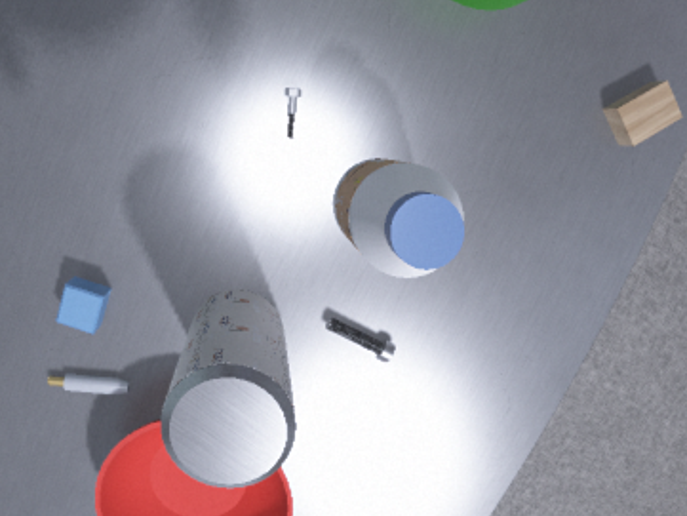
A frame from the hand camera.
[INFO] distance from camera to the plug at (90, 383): 0.36 m
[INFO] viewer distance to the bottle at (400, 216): 0.26 m
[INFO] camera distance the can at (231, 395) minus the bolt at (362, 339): -0.13 m
